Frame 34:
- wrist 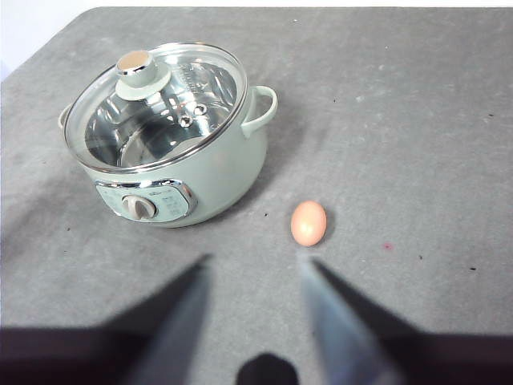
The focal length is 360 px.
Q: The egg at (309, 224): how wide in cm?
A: Somewhere near 4 cm.
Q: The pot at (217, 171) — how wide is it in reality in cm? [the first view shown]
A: 23 cm or so.
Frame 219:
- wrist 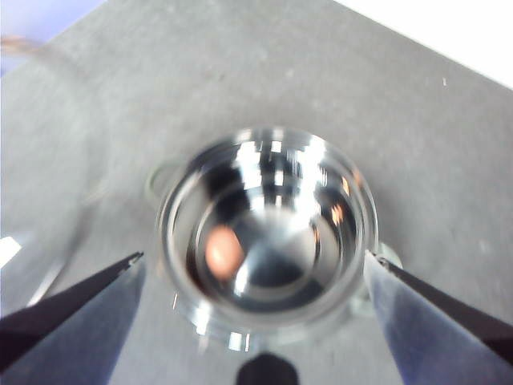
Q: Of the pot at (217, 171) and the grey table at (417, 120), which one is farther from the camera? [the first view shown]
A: It's the grey table.
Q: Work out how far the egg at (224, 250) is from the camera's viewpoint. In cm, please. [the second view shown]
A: Somewhere near 44 cm.
